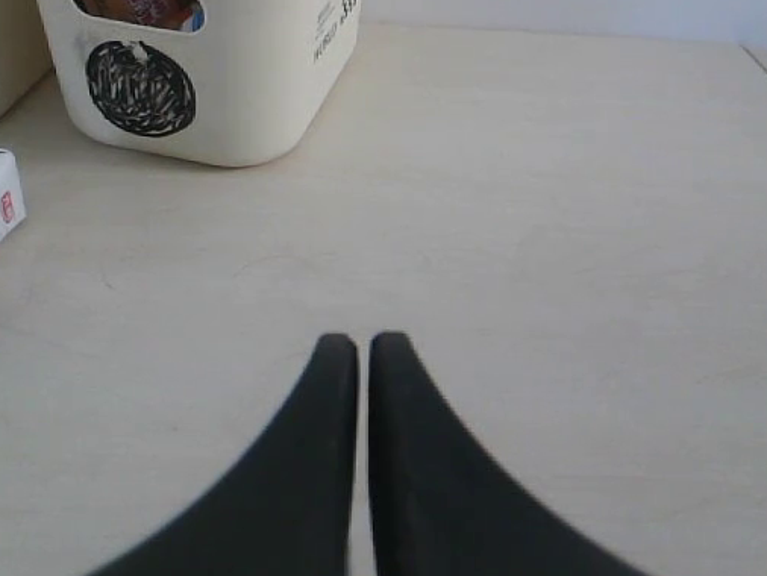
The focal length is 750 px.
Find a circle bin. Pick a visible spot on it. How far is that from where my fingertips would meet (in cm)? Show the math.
Where the fingertips would meet: at (371, 384), depth ≈ 12.0 cm
Circle bin: at (247, 79), depth ≈ 42.1 cm
Forward = object depth - fingertip depth = 42.1 - 12.0 = 30.1 cm
Right of the fingertips ≈ -7.1 cm
Down from the fingertips ≈ -9.2 cm
Distance = sqrt(forward^2 + right^2 + down^2) = sqrt(30.1^2 + (-7.1)^2 + (-9.2)^2) = 32.3 cm
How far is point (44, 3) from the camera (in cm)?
41.9
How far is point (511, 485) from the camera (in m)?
0.076
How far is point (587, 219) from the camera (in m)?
0.449
